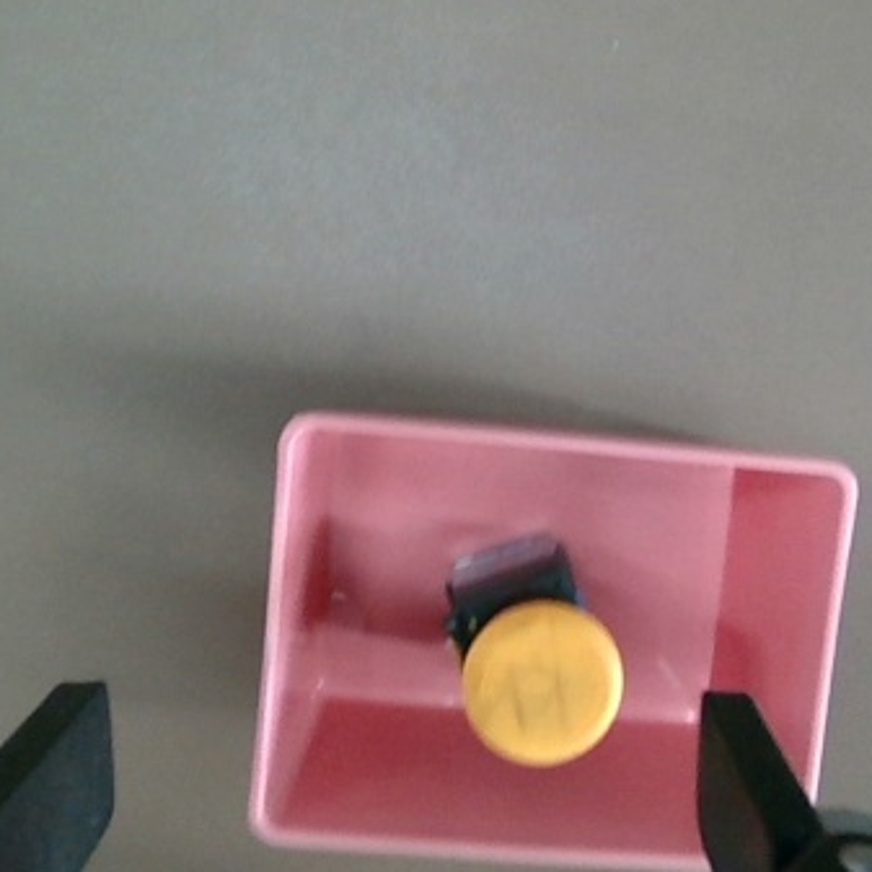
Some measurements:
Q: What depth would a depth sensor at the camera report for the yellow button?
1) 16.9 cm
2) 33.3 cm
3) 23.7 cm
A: 3
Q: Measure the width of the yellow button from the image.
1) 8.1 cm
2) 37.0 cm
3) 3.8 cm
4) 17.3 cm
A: 3
